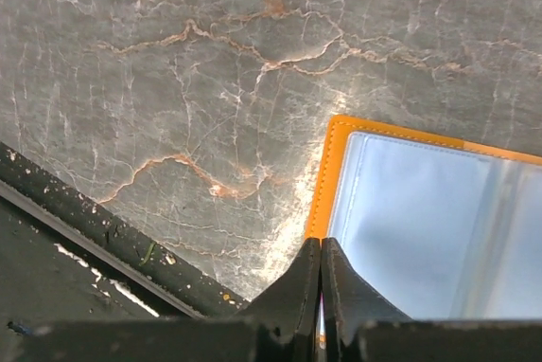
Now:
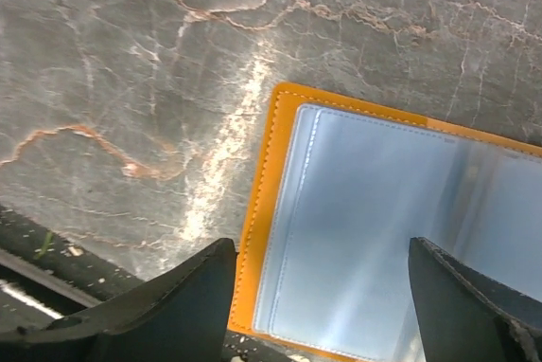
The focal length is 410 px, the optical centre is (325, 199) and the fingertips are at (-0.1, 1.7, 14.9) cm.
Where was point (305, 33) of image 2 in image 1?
[356, 74]
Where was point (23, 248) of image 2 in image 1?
[131, 257]
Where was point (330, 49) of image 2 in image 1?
[378, 86]
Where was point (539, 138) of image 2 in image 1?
out of view
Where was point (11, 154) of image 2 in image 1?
[130, 179]
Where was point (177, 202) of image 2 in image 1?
[250, 217]
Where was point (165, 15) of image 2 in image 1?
[247, 67]
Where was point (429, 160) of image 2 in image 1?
[465, 177]
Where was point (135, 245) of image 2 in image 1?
[216, 254]
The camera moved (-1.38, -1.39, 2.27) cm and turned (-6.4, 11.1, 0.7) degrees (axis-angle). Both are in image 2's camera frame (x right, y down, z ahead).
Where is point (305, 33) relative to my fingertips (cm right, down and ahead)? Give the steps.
Match in image 1: (356, 74)
Lens distortion: small
Without the rotation = (356, 74) rotated by (6.4, -11.1, -0.7) degrees = (274, 21)
Disparity in x = 274 - 305 = -31 px
Pixels from centre = 274 - 325 = -51 px
Depth = (focal length * move right - pixels from centre * move ahead) / disparity = (410 * (-1.38) - (-51) * 2.27) / (-31) = (-565.8 - (-115.77)) / (-31) = -450.03 / (-31) = 14.5 cm
Right of the camera = (x - centre x) * depth / focal length = (305 - 325) * 14.5 / 410 = -0.7 cm
Down from the camera = (y - centre y) * depth / focal length = (33 - 199) * 14.5 / 410 = -5.9 cm
Offset = (right, down, depth) - fingertips = (-0.7, -5.9, 14.5) - (-0.1, 1.7, 14.9) = (-0.6, -7.6, -0.4) cm
If I closed now, would that point be between the fingertips? no
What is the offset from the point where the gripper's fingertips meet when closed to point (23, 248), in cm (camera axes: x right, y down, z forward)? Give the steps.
Match in image 1: (131, 257)
Lens distortion: small
Without the rotation = (131, 257) rotated by (6.4, -11.1, -0.7) degrees = (26, 218)
Disparity in y = 218 - 248 = -30 px
Pixels from centre = 218 - 199 = 19 px
Depth = (focal length * move down - pixels from centre * move ahead) / disparity = (410 * (-1.39) - 19 * 2.27) / (-30) = (-569.9 - 43.13) / (-30) = -613.03 / (-30) = 20.4 cm
Right of the camera: about -15.2 cm
Down from the camera: about 2.5 cm
Offset = (right, down, depth) - fingertips = (-15.2, 2.5, 20.4) - (-0.1, 1.7, 14.9) = (-15.1, 0.8, 5.5) cm
If I closed now, would that point be between the fingertips? no
